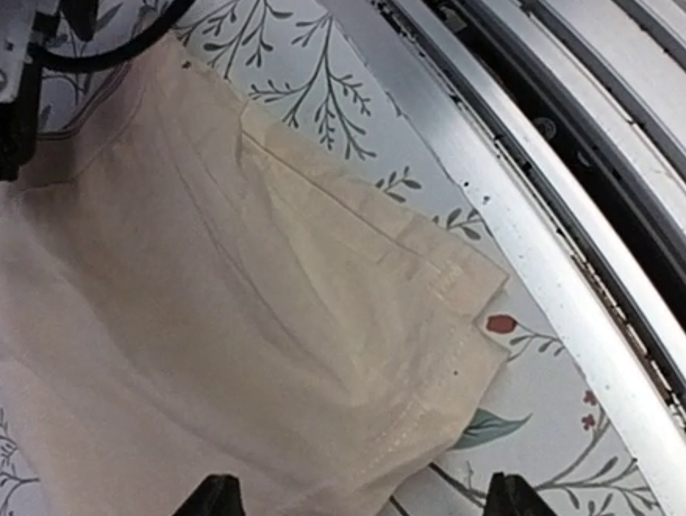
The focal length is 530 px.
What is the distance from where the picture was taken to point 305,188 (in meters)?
0.182

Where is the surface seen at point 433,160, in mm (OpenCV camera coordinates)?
(29, -32, 170)

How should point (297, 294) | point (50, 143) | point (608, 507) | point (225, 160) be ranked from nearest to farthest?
point (608, 507) → point (297, 294) → point (225, 160) → point (50, 143)

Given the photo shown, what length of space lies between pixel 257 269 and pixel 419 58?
0.316 ft

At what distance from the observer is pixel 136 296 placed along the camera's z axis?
0.190m

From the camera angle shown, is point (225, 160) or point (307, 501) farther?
point (225, 160)

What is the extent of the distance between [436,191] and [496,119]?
3.5cm

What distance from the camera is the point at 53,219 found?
204 mm

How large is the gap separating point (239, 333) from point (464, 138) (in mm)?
100

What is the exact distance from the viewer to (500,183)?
0.539ft

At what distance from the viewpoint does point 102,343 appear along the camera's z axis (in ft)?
0.605

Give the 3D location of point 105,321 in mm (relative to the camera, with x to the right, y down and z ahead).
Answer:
(-89, 24, 187)

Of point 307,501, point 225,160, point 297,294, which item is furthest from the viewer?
point 225,160

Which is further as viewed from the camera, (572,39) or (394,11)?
(394,11)

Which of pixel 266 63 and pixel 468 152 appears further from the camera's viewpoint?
pixel 266 63

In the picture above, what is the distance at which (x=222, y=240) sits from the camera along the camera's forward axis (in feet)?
0.617

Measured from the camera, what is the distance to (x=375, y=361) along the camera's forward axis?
6.25 inches

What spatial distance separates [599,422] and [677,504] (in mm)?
36

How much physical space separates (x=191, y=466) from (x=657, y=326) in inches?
6.20

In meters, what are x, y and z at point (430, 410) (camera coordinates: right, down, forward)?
(0.025, 0.044, 0.149)

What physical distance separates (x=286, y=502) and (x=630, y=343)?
11.6 centimetres

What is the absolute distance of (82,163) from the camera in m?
0.216

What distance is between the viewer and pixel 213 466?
16.6 centimetres
